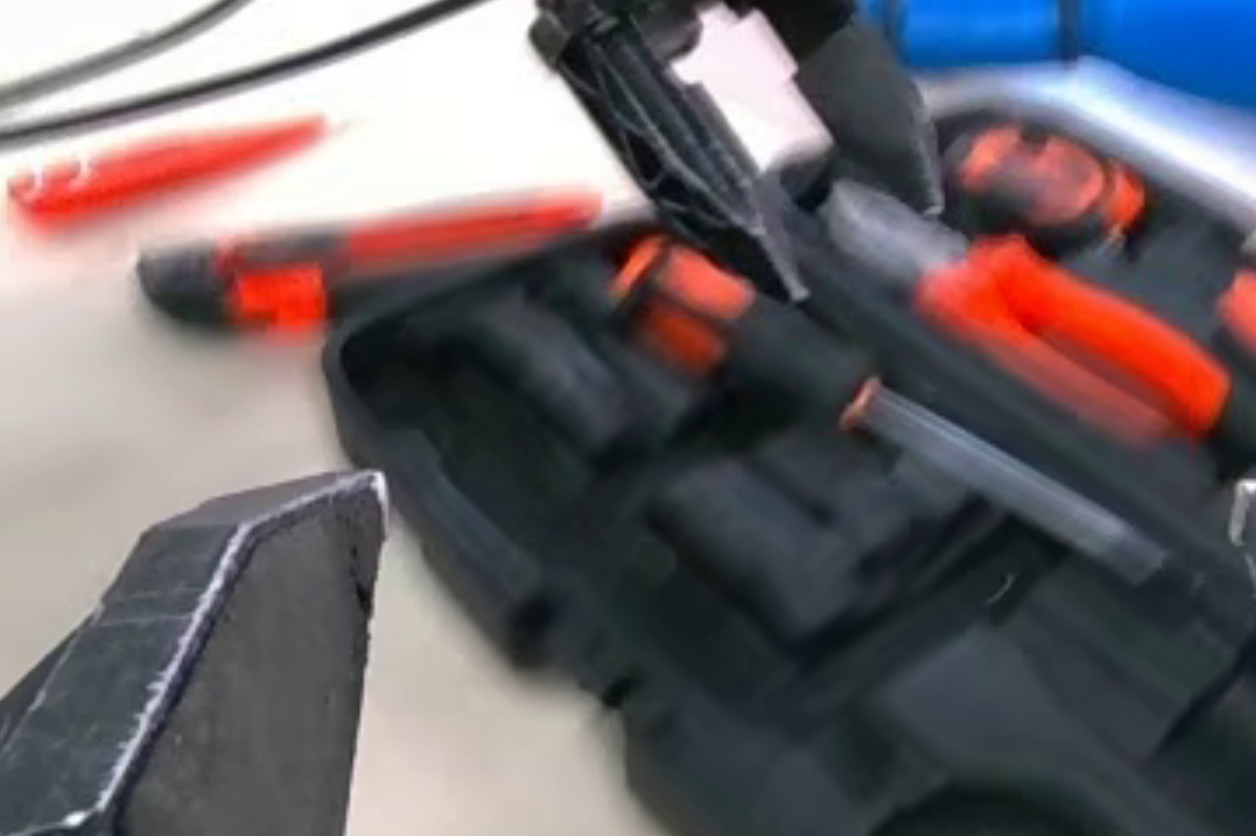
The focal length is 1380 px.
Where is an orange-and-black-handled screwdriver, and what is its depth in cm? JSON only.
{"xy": [278, 278], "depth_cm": 36.7}
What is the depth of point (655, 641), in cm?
28.1
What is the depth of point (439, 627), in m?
0.291
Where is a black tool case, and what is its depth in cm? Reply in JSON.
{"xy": [886, 697], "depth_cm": 27.3}
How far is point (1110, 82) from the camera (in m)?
0.532
